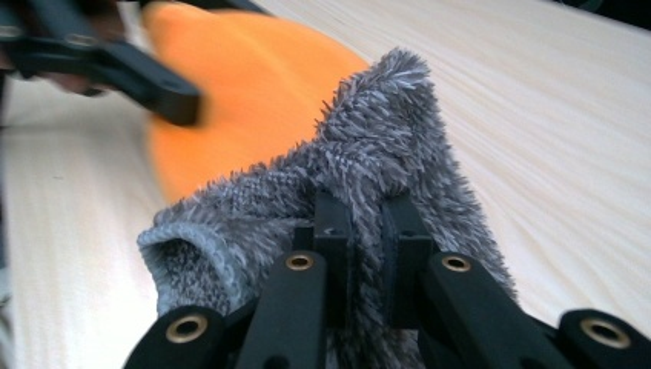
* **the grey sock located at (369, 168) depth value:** 9 cm.
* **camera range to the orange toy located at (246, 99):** 13 cm.
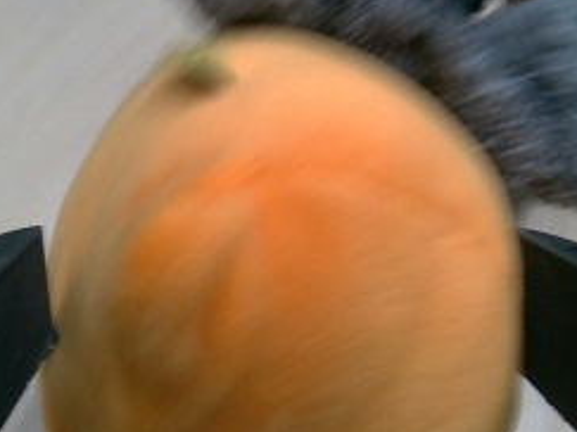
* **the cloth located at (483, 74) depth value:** 12 cm.
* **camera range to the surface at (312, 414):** 7 cm.
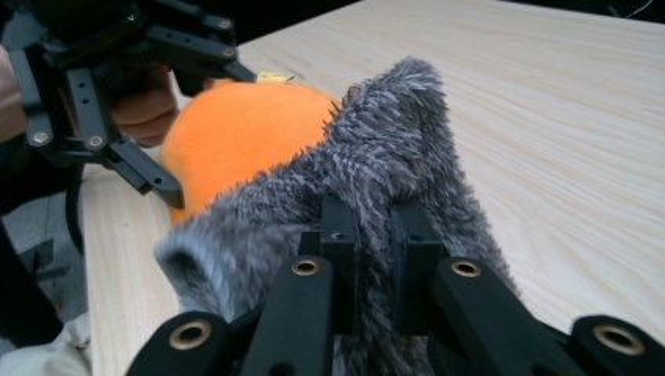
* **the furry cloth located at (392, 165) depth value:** 9 cm.
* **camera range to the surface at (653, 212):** 20 cm.
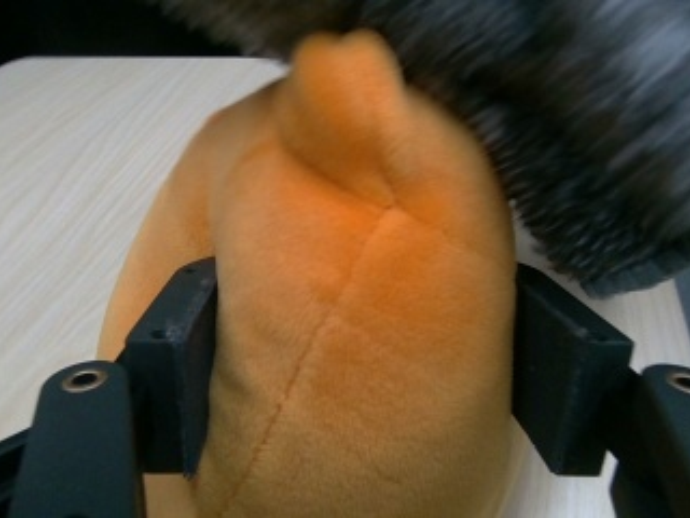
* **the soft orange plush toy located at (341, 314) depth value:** 7 cm.
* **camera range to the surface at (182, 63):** 44 cm.
